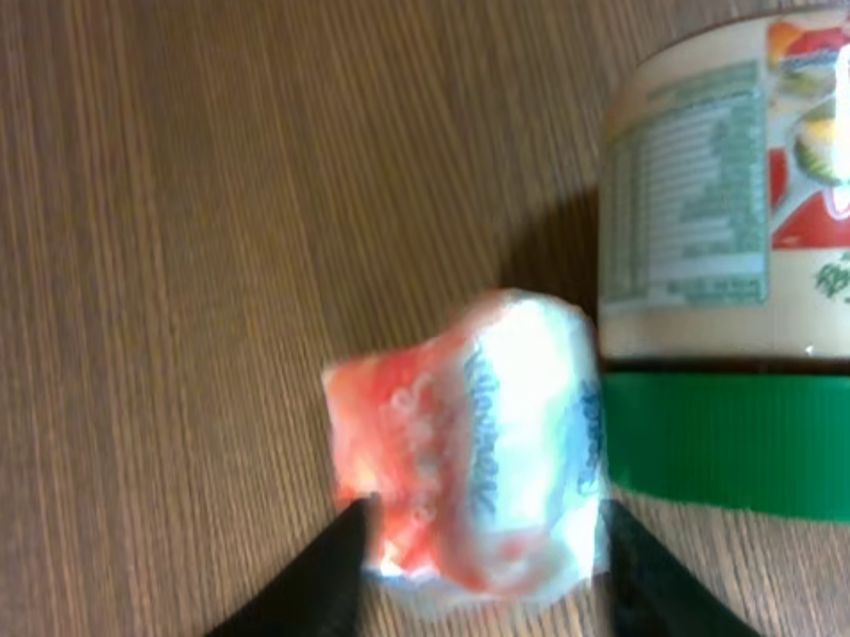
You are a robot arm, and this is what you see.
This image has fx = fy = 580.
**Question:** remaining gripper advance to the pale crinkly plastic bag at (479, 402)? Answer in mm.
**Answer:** 18

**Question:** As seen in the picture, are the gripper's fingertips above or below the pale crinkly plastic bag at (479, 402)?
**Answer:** below

